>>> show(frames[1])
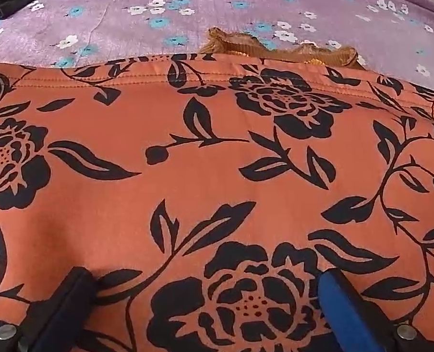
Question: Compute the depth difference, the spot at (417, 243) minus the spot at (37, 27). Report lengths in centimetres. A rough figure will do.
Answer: -18

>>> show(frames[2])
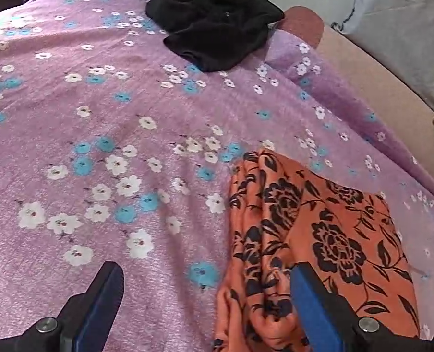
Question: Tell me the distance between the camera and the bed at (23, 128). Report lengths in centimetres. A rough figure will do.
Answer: 26

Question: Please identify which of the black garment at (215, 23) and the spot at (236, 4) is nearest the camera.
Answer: black garment at (215, 23)

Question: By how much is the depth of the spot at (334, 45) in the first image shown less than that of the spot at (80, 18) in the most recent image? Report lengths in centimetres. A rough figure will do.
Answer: 21

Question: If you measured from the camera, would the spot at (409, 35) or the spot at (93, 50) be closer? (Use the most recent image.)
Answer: spot at (93, 50)

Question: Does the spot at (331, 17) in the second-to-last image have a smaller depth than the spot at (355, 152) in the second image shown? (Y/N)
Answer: Y

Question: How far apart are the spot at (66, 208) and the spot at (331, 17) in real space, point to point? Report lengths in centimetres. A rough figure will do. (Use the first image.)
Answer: 40

